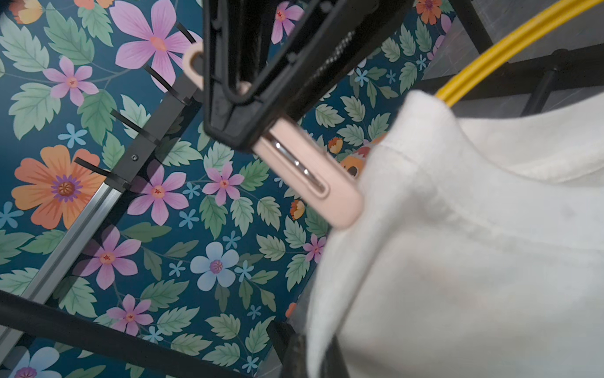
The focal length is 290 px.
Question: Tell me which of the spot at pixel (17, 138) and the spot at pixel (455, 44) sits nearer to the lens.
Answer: Going with the spot at pixel (17, 138).

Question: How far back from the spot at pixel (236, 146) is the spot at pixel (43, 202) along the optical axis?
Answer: Depth difference is 349 mm.

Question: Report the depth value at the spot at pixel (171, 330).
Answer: About 547 mm from the camera.

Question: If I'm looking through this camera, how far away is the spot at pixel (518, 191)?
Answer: 90 mm.

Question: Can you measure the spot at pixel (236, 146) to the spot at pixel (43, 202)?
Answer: They're about 496 mm apart.

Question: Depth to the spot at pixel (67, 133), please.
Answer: 447 mm, roughly.

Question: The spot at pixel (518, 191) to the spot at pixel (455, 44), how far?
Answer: I'd say 723 mm.

